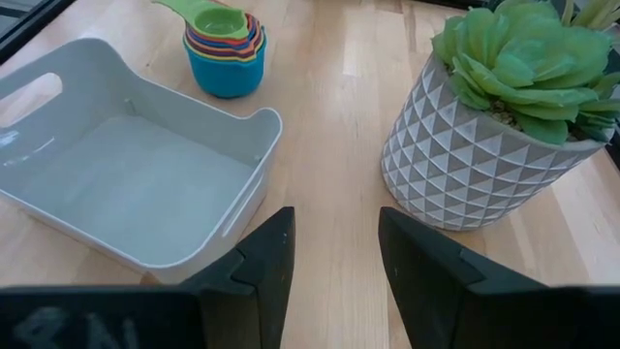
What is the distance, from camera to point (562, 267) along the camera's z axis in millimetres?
281

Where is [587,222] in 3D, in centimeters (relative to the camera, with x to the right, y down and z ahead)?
(28.2, 5.0, 31.5)

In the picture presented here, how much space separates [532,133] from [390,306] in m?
0.152

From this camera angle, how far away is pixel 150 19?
42.2 centimetres

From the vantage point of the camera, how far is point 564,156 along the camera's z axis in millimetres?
192

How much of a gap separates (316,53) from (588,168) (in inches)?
14.12

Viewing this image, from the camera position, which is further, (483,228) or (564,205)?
(564,205)

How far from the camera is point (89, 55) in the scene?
0.851 feet

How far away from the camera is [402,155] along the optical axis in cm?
26.7

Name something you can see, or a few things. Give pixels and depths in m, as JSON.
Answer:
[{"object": "basket", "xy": [127, 184], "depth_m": 0.269}]

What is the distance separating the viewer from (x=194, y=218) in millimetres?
258

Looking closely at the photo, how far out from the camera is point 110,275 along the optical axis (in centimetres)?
22.6

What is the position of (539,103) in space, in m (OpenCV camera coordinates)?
(0.128, -0.039, 0.174)

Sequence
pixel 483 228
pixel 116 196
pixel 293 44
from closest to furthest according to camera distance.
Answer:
pixel 116 196, pixel 483 228, pixel 293 44

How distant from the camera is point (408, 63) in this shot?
43.8 centimetres

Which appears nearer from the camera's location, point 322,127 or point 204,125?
point 204,125

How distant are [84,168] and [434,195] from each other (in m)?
0.299

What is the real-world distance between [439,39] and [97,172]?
295mm
